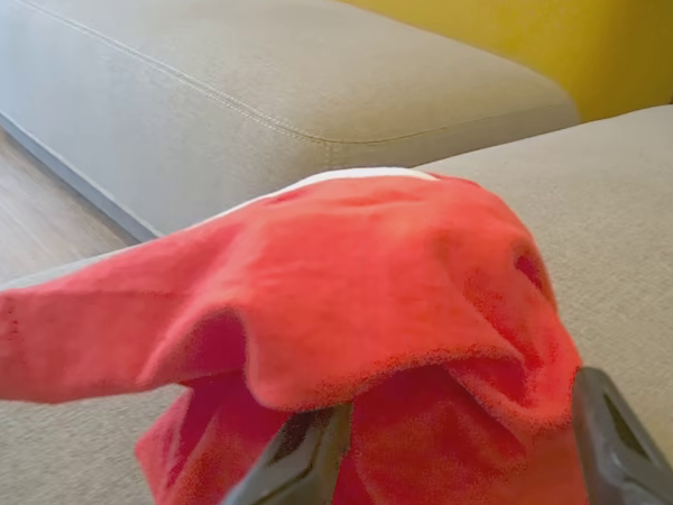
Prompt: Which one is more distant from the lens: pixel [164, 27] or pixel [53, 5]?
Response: pixel [53, 5]

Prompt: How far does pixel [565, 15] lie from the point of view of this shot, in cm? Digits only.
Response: 75.5

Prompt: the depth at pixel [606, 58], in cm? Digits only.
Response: 73.8

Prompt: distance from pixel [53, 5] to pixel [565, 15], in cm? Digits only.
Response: 70.7

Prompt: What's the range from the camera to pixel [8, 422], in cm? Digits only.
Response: 19.7

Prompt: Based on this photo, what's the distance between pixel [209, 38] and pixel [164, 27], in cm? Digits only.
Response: 8.1

